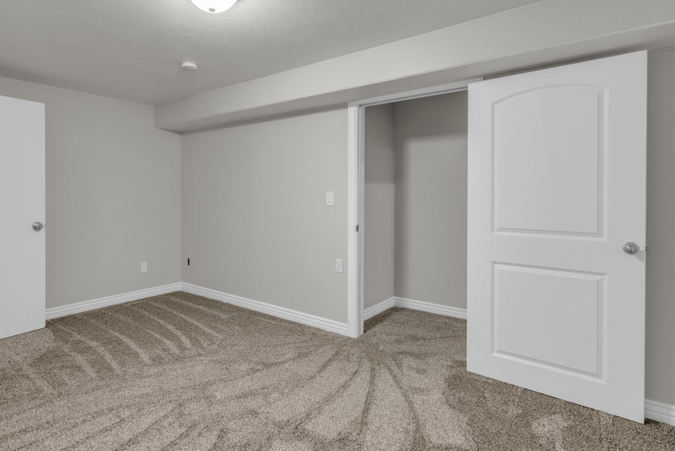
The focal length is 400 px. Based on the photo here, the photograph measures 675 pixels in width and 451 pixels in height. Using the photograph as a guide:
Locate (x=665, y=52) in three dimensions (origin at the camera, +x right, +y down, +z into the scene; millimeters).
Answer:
(1714, -915, 2173)

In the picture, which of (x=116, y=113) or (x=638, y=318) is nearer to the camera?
(x=638, y=318)

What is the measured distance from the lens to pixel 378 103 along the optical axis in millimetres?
3274

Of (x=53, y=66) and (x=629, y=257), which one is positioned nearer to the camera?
(x=629, y=257)

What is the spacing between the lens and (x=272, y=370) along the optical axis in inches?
110

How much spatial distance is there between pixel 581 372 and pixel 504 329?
1.43 ft

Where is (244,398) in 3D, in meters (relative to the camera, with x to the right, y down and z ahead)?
(-0.56, 1.01, 2.40)

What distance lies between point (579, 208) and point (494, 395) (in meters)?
1.21

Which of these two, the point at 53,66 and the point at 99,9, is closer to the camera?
the point at 99,9

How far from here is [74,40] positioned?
98.0 inches

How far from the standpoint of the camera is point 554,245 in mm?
2463

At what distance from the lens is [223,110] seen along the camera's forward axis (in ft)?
12.3

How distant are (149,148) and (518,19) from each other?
3.93 m

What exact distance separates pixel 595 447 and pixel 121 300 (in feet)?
14.0

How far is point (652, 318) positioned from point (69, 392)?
336cm

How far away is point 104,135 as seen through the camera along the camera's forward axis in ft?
13.3

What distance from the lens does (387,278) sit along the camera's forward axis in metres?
4.35

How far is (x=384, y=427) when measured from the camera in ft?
7.12

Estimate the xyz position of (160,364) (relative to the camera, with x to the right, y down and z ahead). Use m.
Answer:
(-1.27, 0.98, 2.82)

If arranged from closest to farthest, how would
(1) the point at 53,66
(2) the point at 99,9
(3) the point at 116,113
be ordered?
1. (2) the point at 99,9
2. (1) the point at 53,66
3. (3) the point at 116,113

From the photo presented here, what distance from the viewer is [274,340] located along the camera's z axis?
333cm

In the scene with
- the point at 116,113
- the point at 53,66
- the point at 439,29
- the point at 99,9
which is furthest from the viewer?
the point at 116,113

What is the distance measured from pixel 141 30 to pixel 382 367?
277 cm
